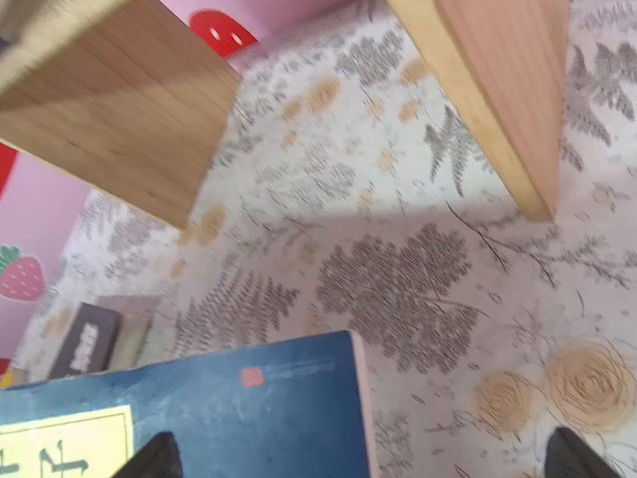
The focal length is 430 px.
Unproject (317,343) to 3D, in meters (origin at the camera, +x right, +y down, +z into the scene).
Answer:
(0.001, 0.030, 0.138)

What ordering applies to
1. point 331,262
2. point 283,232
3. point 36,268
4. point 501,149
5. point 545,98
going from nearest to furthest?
point 501,149, point 545,98, point 331,262, point 283,232, point 36,268

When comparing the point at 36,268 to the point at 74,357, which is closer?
the point at 74,357

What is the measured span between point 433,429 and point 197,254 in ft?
0.98

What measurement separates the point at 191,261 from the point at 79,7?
0.978 ft

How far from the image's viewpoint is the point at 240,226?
42.7 centimetres

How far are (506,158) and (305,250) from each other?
19.7cm

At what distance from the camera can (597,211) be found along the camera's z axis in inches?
8.47

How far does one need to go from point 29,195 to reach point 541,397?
2.601 feet

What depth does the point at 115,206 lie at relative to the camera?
0.65 metres

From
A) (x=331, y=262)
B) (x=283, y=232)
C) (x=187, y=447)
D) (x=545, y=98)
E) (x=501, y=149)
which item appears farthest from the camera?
(x=283, y=232)

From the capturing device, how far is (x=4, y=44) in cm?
22.8

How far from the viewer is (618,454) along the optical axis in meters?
0.18

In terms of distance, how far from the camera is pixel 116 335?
44.4cm

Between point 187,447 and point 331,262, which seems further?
point 331,262

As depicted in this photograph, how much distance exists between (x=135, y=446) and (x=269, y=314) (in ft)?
0.68

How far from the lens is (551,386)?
202 millimetres

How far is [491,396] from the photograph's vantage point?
220mm

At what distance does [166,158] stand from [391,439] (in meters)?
0.35

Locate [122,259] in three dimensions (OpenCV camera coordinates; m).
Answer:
(-0.239, 0.021, 0.564)

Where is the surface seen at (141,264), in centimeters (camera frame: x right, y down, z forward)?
(-20.1, 2.6, 52.6)

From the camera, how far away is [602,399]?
187mm
